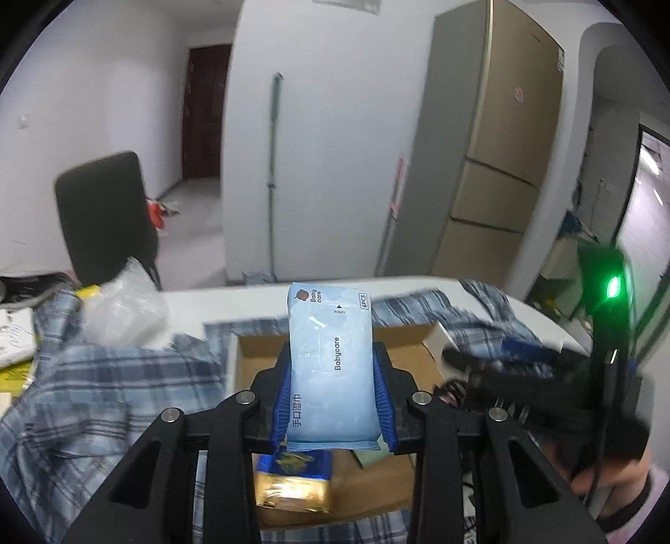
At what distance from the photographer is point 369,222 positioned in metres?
1.41

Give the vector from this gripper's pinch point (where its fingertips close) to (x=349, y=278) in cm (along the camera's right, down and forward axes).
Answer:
(9.2, -5.7, 147.3)

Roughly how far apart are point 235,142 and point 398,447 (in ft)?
4.22

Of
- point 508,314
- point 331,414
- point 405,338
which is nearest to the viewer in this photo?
point 331,414

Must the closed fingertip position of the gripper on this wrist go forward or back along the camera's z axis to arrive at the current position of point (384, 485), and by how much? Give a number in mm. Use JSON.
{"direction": "forward", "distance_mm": 41}

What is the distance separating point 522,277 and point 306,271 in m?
1.39

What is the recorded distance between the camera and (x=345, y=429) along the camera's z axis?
0.09 metres

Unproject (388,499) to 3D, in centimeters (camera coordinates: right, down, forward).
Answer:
(4.6, 18.7, 16.0)

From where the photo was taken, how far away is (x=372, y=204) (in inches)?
52.99

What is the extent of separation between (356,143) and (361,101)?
225mm

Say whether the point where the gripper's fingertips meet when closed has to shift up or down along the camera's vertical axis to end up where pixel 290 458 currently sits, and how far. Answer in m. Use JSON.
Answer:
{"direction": "down", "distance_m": 0.094}

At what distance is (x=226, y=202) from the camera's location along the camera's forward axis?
1.18m

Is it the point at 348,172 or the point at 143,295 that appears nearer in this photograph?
the point at 143,295

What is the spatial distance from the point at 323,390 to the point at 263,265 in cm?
140.5

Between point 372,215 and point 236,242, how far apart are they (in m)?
0.76

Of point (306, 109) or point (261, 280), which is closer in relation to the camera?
point (306, 109)

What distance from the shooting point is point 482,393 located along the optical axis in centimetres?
11.3

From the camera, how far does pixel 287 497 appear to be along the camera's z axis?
0.13 meters

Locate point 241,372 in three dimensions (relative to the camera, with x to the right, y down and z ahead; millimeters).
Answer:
(-95, 92, 240)

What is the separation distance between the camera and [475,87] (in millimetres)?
644

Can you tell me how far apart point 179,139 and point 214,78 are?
1.05m

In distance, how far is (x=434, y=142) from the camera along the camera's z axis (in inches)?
38.72

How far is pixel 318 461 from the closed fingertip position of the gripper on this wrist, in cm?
10.2

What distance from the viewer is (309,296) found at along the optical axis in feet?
0.39

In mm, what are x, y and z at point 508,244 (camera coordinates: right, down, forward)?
(857, -187, 1048)

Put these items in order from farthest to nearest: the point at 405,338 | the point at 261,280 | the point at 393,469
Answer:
the point at 261,280 > the point at 405,338 > the point at 393,469

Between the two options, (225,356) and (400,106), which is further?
(400,106)
